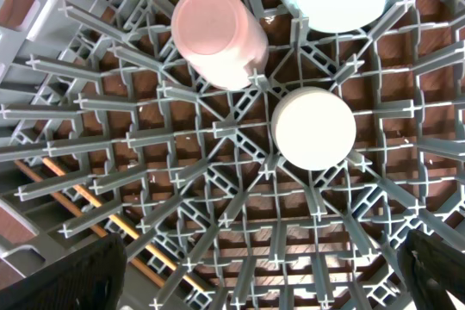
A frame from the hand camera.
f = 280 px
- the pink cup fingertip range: 15.4 cm.
